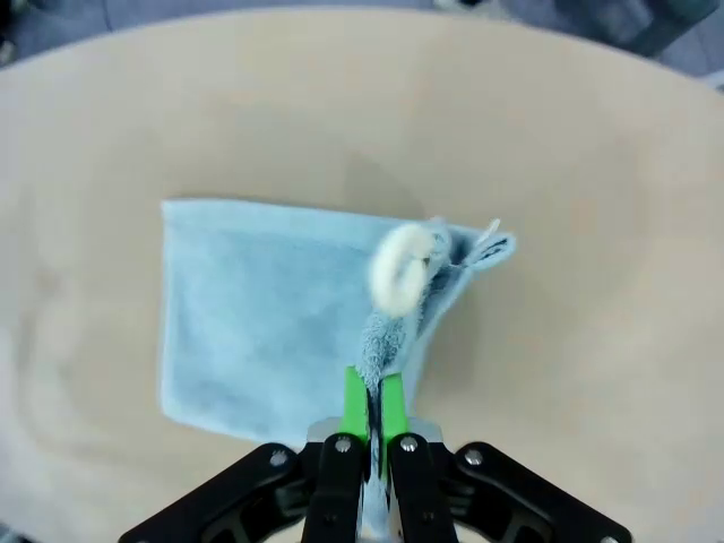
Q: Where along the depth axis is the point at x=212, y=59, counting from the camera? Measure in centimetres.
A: Close to 25.6cm.
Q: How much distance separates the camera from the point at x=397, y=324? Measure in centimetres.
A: Close to 13.5cm.
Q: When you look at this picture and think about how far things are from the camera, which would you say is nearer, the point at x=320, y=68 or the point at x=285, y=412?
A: Pretty sure it's the point at x=320, y=68.
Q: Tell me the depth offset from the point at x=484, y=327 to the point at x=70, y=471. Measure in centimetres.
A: About 4.8cm.
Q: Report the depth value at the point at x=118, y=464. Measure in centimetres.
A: I'd say 32.3cm.
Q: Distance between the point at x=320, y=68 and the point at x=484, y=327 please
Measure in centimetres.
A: 21.5cm or so.
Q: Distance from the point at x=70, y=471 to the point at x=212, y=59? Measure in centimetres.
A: Just about 43.3cm.
